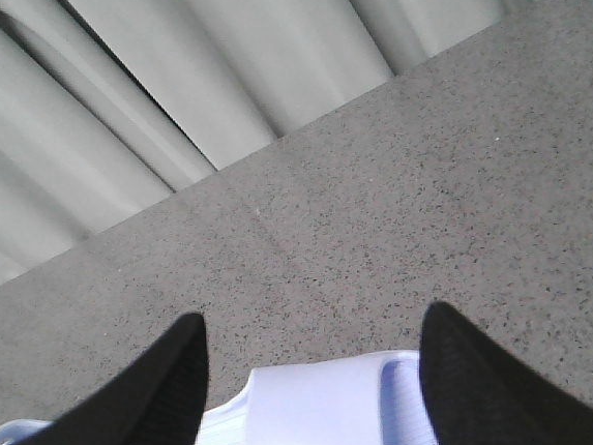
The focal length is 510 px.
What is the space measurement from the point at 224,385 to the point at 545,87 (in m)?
0.366

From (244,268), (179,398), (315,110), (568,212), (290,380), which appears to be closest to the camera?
(179,398)

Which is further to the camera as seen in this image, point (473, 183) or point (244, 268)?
point (244, 268)

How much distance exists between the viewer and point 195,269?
0.545 meters

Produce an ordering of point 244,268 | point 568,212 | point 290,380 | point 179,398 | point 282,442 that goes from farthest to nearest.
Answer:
point 244,268 → point 568,212 → point 290,380 → point 282,442 → point 179,398

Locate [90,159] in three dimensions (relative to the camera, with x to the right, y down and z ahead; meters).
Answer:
(-0.276, -0.084, 0.691)

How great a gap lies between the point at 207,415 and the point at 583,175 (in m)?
0.305

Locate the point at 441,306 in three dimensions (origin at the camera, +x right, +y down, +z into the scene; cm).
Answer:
(3.2, 1.8, 11.1)

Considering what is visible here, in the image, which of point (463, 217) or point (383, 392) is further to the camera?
point (463, 217)

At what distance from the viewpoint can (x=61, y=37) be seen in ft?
1.908

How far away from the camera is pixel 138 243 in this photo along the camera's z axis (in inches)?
26.34

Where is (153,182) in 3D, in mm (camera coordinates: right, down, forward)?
(-200, -56, 717)

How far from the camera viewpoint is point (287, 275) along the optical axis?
452 millimetres

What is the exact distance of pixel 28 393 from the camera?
55.8 centimetres

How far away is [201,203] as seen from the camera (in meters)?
0.650

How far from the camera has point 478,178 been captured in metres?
0.401

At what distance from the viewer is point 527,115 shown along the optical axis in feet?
1.380

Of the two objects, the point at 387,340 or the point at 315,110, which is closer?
the point at 387,340

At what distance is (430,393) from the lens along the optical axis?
0.110m

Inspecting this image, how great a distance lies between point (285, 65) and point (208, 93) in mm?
100

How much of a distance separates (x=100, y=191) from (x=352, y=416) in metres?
0.576

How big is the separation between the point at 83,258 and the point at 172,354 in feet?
2.297

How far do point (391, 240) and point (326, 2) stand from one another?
297 millimetres
